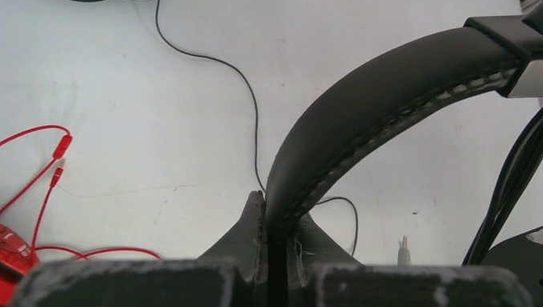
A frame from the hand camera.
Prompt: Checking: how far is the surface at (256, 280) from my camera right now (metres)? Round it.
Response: 0.07 metres

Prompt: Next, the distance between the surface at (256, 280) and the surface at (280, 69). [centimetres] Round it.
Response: 47 centimetres

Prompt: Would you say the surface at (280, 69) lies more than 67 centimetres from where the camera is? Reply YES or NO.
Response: NO

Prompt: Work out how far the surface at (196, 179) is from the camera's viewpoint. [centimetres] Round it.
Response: 45 centimetres

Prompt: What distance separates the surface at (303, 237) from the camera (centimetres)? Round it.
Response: 9 centimetres

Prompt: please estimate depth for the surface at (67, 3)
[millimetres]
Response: 436 millimetres

